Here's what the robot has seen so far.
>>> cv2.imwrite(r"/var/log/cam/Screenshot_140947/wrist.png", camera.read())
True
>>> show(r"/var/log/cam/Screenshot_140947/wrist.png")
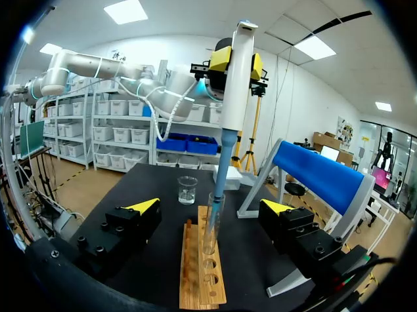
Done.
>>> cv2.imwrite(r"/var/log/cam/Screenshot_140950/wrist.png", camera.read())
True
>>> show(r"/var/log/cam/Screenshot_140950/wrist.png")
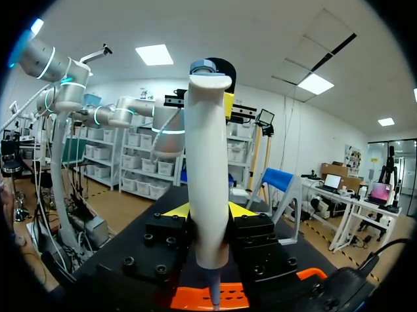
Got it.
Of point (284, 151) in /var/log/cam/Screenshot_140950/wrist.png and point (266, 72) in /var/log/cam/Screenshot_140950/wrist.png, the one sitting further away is point (284, 151) in /var/log/cam/Screenshot_140950/wrist.png.
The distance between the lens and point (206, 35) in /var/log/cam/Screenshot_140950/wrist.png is 1.37 metres.
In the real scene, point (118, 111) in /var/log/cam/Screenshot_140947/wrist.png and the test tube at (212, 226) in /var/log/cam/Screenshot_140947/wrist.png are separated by 2.15 metres, point to point.
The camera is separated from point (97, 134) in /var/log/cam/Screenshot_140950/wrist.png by 2.43 metres.
